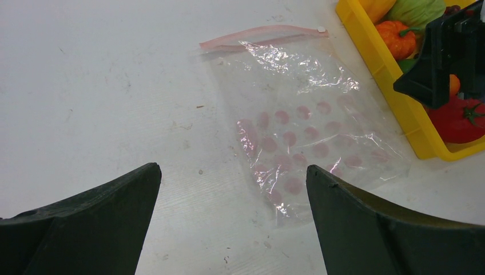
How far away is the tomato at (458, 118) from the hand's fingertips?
roughly 42.3 centimetres
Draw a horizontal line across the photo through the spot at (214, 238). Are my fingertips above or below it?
above
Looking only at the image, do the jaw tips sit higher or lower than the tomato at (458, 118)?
lower
